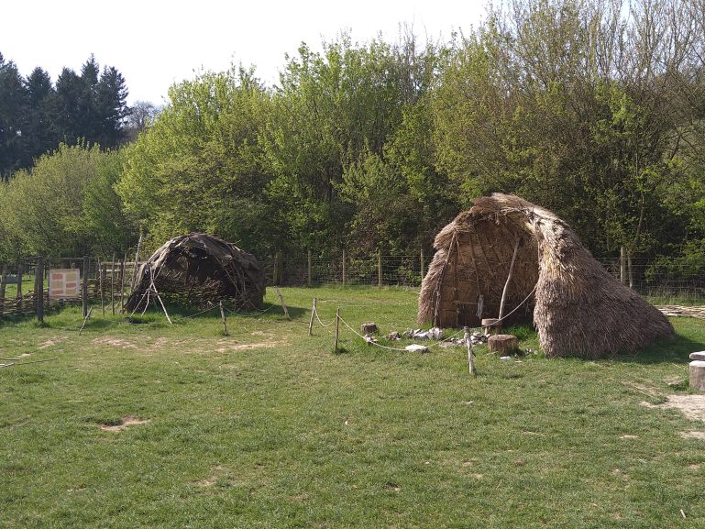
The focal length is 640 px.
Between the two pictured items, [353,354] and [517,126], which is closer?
[353,354]

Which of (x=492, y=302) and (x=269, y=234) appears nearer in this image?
(x=492, y=302)

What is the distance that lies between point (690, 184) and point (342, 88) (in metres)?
15.0

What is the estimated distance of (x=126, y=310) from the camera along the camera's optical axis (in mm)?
16952

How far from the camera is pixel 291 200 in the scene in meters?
28.0

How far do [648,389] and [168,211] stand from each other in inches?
932

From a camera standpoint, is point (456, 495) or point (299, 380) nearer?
point (456, 495)

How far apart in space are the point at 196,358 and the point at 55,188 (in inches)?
1176

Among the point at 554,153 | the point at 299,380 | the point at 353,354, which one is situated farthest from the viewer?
the point at 554,153

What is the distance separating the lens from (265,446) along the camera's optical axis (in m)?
6.20

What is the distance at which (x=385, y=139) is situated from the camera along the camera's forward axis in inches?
1069

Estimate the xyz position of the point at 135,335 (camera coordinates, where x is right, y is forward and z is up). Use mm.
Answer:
(-4667, 13804, -1517)

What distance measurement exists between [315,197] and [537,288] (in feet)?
60.8

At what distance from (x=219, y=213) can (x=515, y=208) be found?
1707 centimetres

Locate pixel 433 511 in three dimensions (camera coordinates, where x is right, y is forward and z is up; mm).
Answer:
(598, 4703, -1825)

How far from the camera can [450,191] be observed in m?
23.1

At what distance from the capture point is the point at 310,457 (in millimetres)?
5877

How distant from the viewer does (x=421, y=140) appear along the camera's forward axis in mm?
24119

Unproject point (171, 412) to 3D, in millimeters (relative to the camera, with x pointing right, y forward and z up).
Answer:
(-2124, 7550, -1738)

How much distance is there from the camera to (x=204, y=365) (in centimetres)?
1051

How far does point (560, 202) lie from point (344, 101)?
37.3ft

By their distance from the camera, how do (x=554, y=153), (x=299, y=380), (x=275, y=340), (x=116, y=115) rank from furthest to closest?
(x=116, y=115), (x=554, y=153), (x=275, y=340), (x=299, y=380)

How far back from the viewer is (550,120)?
741 inches
